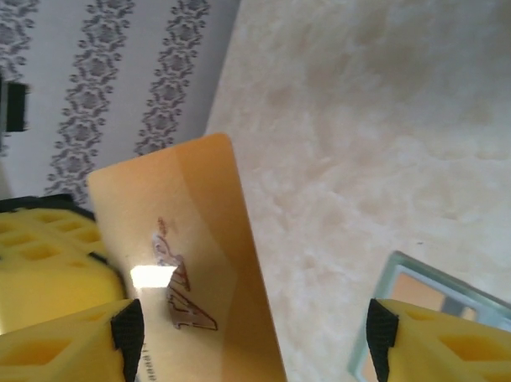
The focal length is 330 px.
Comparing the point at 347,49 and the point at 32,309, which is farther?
the point at 347,49

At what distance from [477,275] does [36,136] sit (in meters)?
0.637

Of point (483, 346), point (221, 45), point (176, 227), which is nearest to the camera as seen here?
point (483, 346)

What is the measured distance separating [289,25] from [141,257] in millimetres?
436

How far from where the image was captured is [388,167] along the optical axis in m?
0.276

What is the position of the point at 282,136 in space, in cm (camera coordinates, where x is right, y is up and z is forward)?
(3.4, 6.9, 41.3)

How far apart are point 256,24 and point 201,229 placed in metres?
0.527

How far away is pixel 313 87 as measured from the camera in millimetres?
381

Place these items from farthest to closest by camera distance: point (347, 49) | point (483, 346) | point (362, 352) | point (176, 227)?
point (347, 49) → point (362, 352) → point (176, 227) → point (483, 346)

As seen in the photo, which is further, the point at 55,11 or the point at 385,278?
the point at 55,11

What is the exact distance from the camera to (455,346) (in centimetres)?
7.0

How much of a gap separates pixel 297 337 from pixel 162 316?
259mm

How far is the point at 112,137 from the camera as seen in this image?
61.5 centimetres

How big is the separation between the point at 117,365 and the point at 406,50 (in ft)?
1.004

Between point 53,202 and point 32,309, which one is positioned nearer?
point 32,309

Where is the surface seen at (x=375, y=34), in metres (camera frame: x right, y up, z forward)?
(0.115, 0.151, 0.315)

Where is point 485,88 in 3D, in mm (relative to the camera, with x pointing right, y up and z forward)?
(156, 70, 222)

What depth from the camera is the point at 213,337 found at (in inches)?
3.72

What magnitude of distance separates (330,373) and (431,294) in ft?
0.401

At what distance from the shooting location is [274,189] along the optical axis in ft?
1.329

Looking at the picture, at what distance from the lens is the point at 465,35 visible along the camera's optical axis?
0.241 metres

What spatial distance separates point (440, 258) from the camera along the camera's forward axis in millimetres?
226

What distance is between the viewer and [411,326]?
0.236 feet
